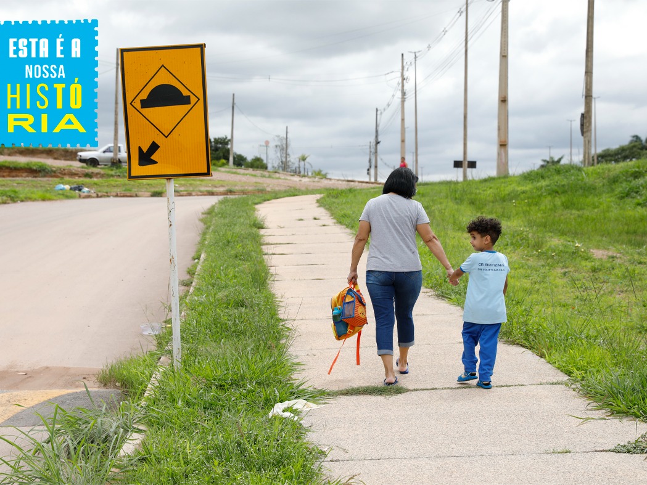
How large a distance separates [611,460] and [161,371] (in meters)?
3.31

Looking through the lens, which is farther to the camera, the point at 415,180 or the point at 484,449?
the point at 415,180

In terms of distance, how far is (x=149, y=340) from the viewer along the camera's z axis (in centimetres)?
781

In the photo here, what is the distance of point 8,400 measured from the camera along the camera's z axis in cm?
572

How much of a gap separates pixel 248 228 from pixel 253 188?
1833cm

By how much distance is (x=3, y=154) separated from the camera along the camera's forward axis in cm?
4455

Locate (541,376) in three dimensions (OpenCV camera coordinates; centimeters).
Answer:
(175, 108, 532)

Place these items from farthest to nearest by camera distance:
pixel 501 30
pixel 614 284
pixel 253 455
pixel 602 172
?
pixel 501 30, pixel 602 172, pixel 614 284, pixel 253 455

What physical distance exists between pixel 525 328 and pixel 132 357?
3.89 metres

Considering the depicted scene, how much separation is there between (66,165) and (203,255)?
32.0 metres

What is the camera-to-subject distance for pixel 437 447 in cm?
400

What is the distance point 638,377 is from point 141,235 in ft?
39.6

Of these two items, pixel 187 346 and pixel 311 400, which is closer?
pixel 311 400

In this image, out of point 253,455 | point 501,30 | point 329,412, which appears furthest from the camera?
point 501,30

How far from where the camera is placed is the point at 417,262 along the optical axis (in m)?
5.34

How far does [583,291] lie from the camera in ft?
30.4

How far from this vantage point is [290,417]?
430 centimetres

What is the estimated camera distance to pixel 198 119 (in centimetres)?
515

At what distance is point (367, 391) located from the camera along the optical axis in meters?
5.10

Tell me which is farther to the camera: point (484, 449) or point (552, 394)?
point (552, 394)

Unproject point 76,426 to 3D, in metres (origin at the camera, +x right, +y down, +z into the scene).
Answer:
(-1.56, 1.16, 4.22)

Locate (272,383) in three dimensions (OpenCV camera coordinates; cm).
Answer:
(-38, 105, 496)

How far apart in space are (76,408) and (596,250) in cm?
1055
